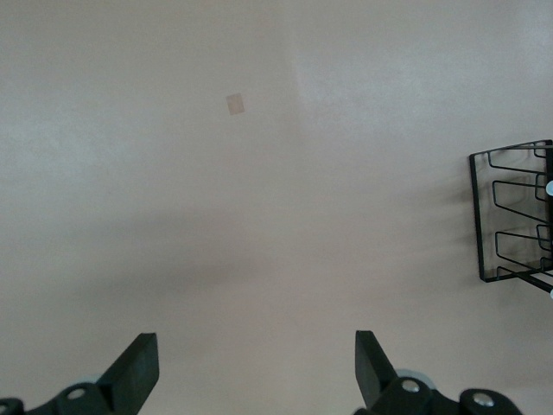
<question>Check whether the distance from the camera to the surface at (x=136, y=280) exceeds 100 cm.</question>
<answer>no</answer>
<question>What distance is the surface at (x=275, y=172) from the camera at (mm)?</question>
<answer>548 mm</answer>
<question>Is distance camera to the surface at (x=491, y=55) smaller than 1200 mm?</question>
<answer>yes</answer>
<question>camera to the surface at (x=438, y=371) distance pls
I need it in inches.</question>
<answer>24.4 in</answer>
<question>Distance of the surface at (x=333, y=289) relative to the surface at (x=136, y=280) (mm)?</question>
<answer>343 mm</answer>
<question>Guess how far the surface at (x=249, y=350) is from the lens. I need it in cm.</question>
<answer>60.3 cm</answer>
